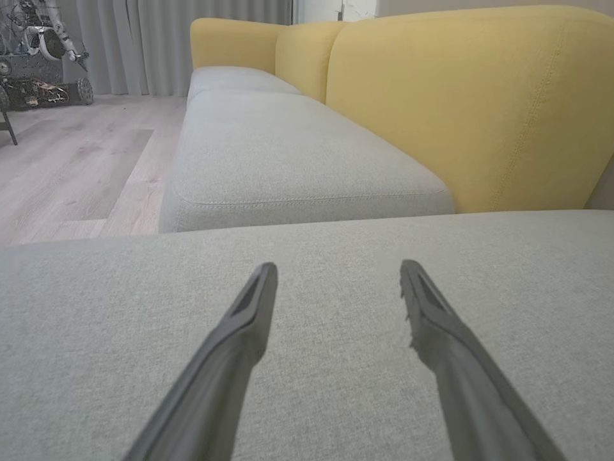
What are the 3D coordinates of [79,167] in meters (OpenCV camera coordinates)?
(-1.022, -0.283, 1.488)

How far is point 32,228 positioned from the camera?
1022 millimetres

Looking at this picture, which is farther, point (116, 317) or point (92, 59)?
point (92, 59)

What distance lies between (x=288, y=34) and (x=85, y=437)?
2377 mm

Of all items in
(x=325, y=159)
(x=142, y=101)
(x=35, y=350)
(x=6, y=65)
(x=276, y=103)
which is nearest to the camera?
(x=35, y=350)

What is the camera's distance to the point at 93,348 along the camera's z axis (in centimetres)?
20.7

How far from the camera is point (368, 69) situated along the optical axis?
105.4cm

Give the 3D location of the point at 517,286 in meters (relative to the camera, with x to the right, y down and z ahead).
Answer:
(0.191, 0.051, 0.264)

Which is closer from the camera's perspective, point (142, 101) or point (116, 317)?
point (116, 317)

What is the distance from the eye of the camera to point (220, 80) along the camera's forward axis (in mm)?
1755

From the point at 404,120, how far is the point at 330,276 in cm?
72.0

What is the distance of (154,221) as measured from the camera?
1.091m

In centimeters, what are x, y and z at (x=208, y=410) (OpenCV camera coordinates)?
(-1.9, 3.5, 6.1)

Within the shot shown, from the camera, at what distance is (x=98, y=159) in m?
1.590

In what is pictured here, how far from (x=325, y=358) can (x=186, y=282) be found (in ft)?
0.452

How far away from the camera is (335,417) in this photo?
16.6cm

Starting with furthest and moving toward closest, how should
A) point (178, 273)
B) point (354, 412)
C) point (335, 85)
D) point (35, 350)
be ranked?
1. point (335, 85)
2. point (178, 273)
3. point (35, 350)
4. point (354, 412)

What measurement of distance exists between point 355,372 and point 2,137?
8.023 feet

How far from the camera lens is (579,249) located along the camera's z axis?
33.1 cm

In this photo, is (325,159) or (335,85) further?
(335,85)

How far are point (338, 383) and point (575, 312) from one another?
21.5cm

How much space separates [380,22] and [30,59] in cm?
275.0

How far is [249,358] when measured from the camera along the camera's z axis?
0.080m
